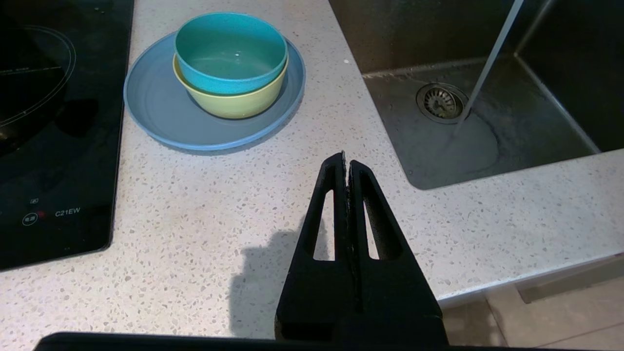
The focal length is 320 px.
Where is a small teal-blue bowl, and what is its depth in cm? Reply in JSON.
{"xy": [230, 47], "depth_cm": 37.4}
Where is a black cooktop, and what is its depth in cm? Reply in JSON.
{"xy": [64, 35], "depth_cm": 41.1}
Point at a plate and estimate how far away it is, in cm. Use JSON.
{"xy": [165, 112], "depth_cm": 34.6}
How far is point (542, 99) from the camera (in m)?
0.706
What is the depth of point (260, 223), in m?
0.296
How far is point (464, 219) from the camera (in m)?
0.304
